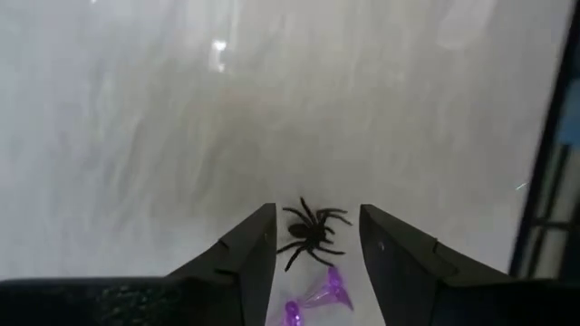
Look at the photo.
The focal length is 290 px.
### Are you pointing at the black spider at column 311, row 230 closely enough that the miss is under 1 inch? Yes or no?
Yes.

